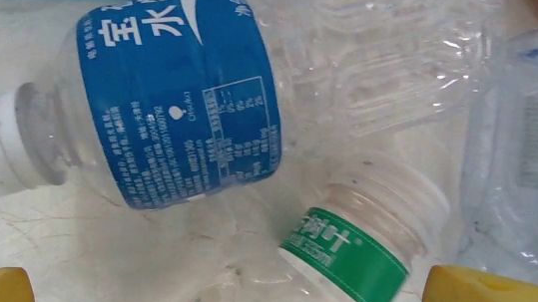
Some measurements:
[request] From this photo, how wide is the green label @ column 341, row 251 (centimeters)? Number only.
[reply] 1.8
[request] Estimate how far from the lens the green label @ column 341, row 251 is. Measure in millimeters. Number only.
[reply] 123
